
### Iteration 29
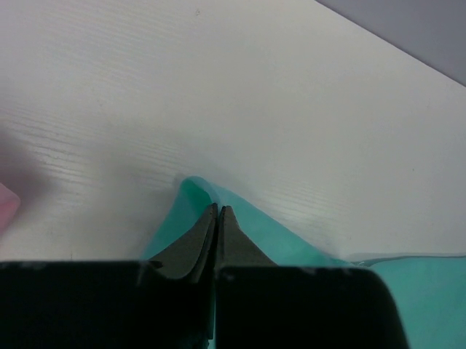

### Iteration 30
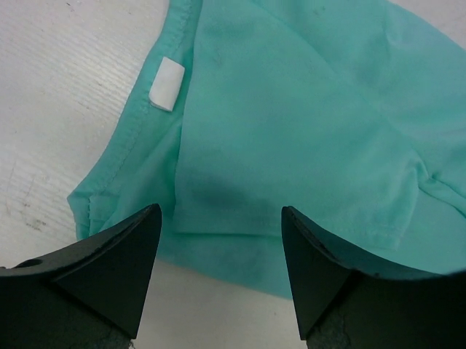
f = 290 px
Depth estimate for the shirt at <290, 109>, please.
approx. 7.3 inches

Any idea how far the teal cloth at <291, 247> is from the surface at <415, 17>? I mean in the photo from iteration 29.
approx. 8.6 inches

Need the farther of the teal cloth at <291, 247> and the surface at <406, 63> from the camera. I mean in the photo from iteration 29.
the surface at <406, 63>

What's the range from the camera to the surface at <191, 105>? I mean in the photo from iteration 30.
approx. 6.8 inches

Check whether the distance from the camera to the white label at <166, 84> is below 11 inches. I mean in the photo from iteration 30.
yes

